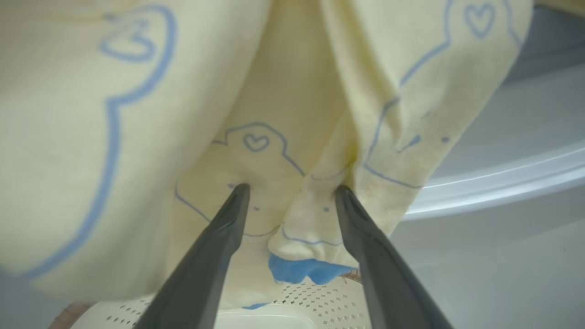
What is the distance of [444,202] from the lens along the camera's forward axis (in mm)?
136
